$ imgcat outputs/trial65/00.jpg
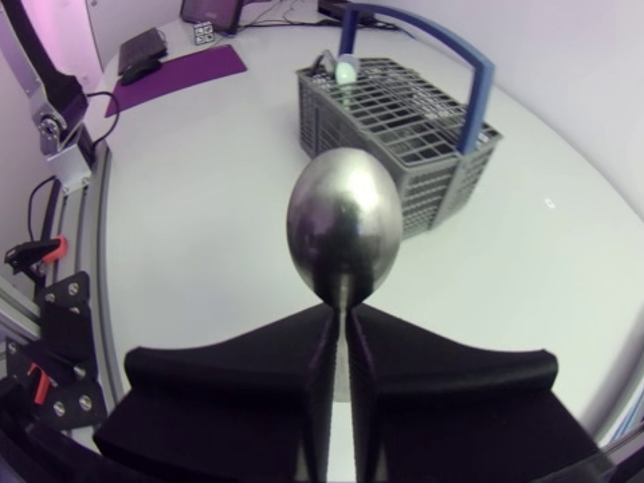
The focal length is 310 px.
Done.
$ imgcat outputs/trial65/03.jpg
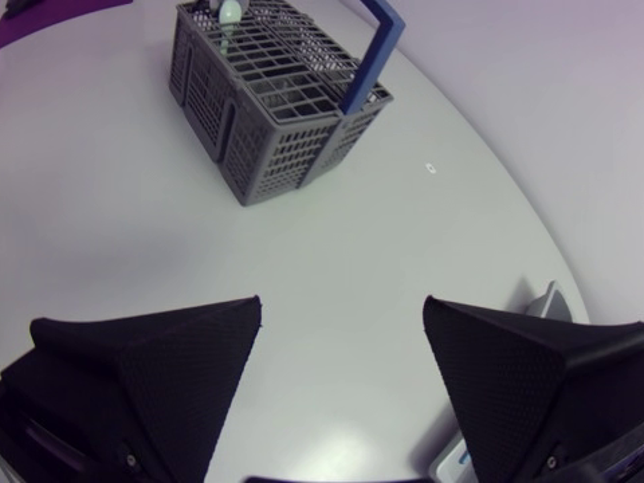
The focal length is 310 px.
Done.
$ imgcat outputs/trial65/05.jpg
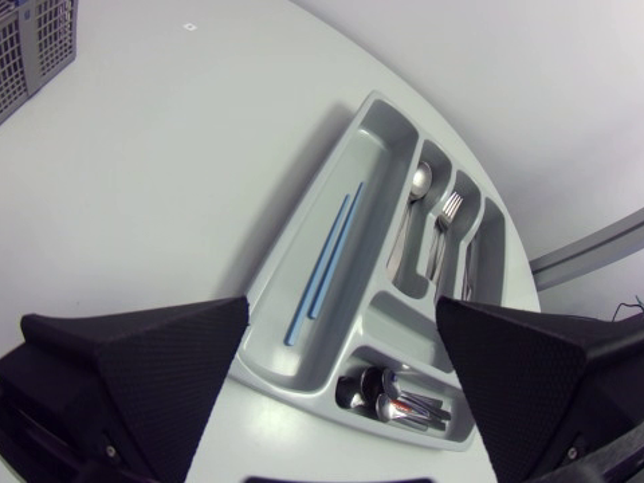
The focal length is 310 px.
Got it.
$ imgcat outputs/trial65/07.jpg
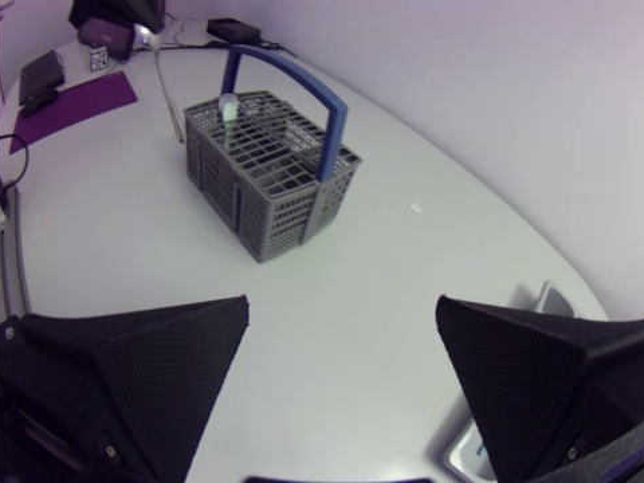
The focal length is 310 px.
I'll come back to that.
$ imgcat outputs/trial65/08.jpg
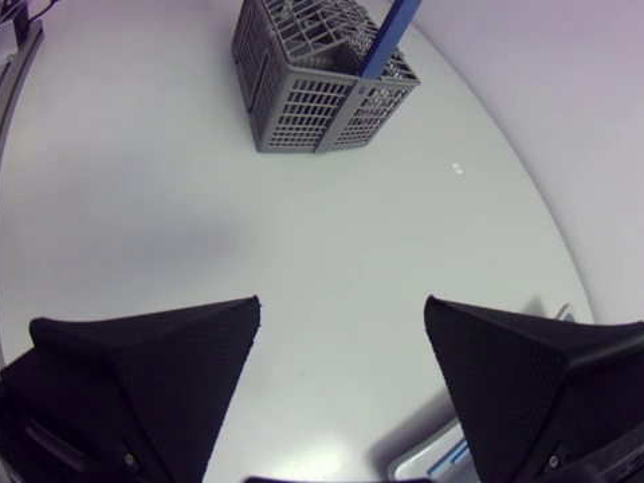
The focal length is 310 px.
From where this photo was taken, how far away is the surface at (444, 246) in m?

0.356 m.

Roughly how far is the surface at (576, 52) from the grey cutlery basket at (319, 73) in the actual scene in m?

0.586 m.

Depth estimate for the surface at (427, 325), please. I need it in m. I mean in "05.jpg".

0.284 m.

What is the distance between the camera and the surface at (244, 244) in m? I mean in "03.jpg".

0.281 m.

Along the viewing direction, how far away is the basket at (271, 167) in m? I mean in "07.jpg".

0.332 m.

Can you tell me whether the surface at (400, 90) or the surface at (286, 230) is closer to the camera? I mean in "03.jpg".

The surface at (286, 230).

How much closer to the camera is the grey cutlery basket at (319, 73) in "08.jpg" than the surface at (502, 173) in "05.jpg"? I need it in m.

0.432 m.

